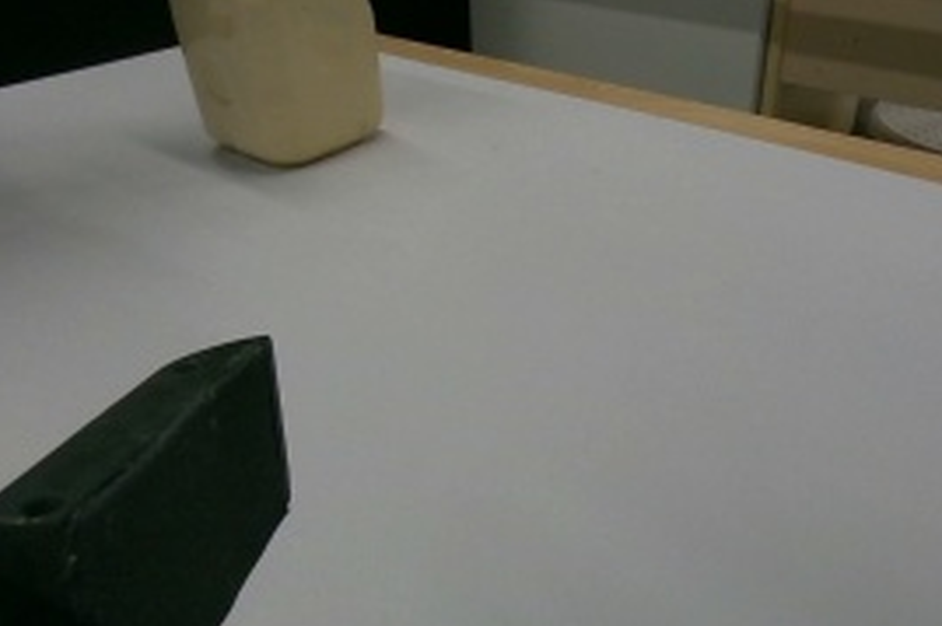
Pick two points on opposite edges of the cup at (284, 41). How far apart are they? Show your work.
True size ≈ 9.9 cm
Edges: (182, 55), (373, 30)
Size in pixels = √((373 - 182)² + (55 - 30)²) = 193 px
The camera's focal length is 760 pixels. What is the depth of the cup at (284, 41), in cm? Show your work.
Distance from the camera = focal length × true size / size in pixels = 760 × 9.9 / 193 = 39.0 cm
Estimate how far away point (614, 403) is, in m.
0.246
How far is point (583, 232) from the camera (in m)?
0.344
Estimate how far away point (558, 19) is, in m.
1.740
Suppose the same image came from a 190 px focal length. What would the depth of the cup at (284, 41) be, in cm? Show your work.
Distance from the camera = focal length × true size / size in pixels = 190 × 9.9 / 193 = 9.7 cm
